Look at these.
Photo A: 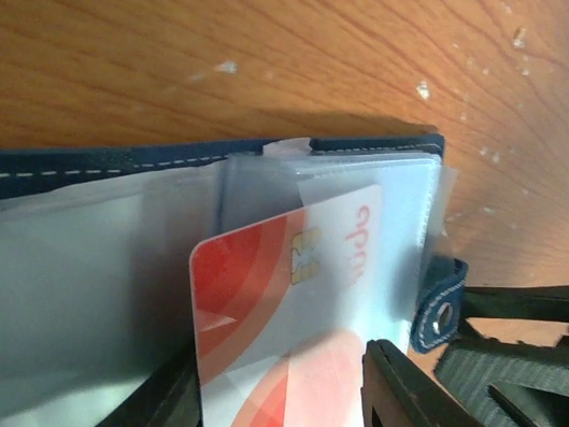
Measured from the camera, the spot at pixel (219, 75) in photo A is 80 millimetres away.
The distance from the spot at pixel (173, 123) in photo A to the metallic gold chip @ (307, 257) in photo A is 38 millimetres.
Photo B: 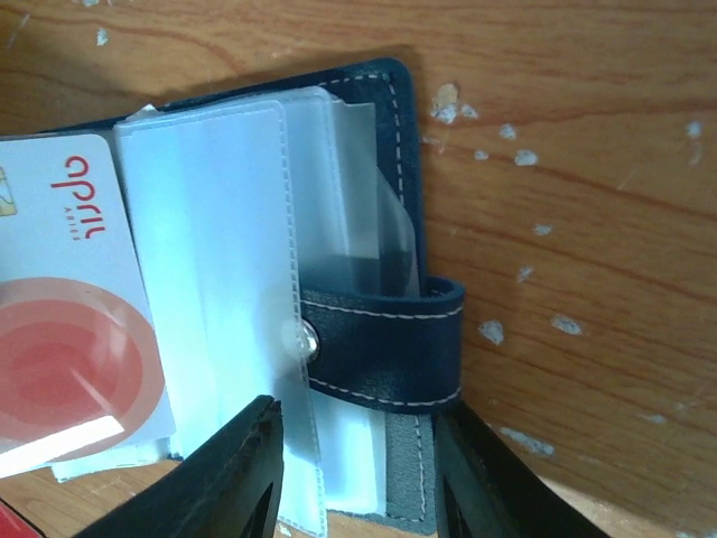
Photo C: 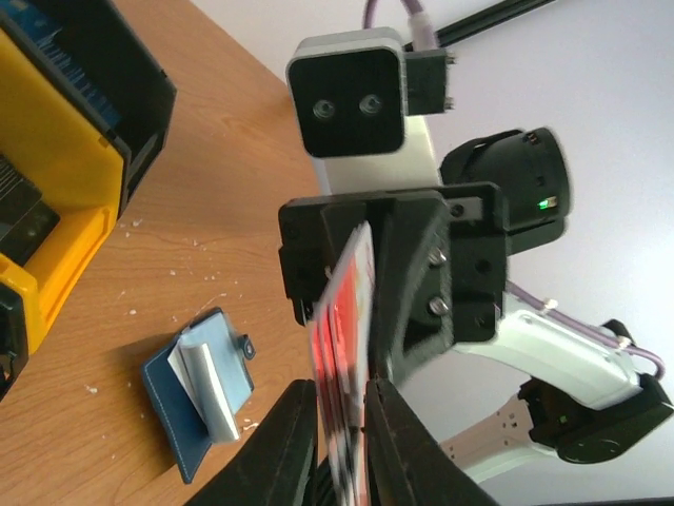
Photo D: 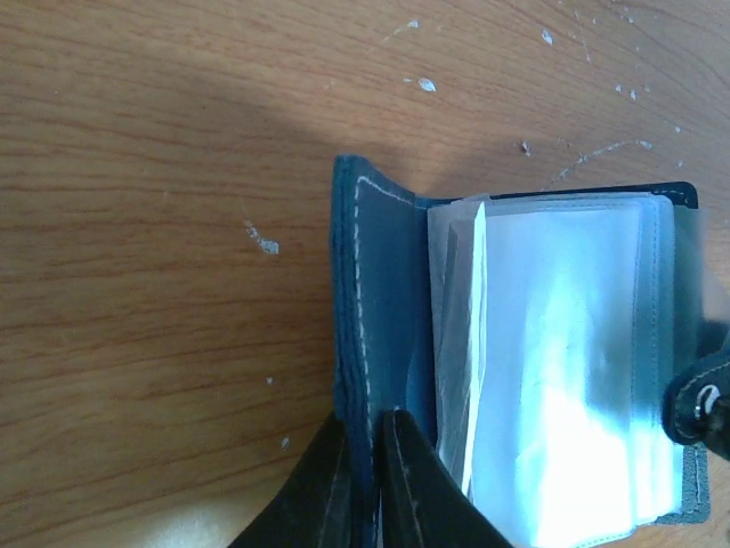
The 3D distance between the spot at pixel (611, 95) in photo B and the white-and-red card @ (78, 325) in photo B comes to 123 millimetres.
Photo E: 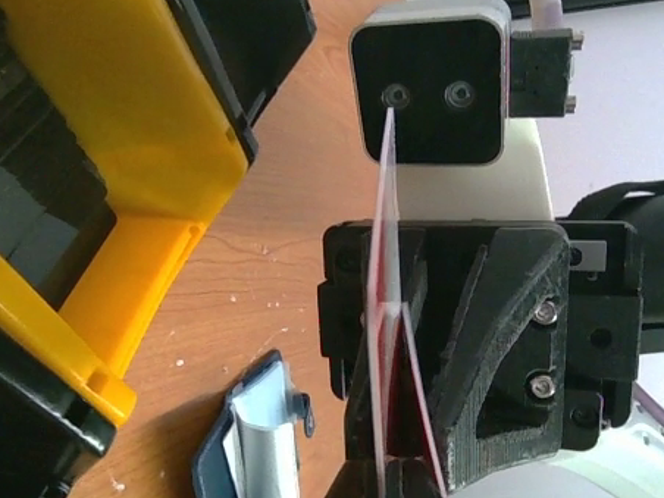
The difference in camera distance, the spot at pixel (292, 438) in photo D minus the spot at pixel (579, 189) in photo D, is -67 millimetres.
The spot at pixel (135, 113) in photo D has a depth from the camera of 95 millimetres.
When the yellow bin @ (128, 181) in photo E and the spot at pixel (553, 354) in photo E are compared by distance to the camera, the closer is the spot at pixel (553, 354) in photo E.
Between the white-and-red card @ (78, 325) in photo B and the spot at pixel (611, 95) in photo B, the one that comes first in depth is the spot at pixel (611, 95) in photo B.
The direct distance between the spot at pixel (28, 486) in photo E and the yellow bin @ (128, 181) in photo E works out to 126 millimetres.
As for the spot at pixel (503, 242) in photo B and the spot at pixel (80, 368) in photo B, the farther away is the spot at pixel (80, 368) in photo B.
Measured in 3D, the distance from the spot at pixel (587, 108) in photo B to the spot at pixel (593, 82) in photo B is 4 millimetres.
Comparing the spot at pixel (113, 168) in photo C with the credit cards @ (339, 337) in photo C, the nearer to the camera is the credit cards @ (339, 337) in photo C.
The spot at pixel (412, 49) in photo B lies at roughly 80 millimetres from the camera.
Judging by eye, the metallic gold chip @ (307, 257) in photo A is 88 millimetres from the camera.
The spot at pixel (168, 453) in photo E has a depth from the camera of 311 millimetres.
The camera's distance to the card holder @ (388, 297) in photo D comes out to 93 millimetres.
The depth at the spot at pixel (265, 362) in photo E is 416 millimetres.
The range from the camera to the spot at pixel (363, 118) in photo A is 110 millimetres.
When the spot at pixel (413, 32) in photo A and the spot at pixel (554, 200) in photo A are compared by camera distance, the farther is the spot at pixel (554, 200) in photo A.
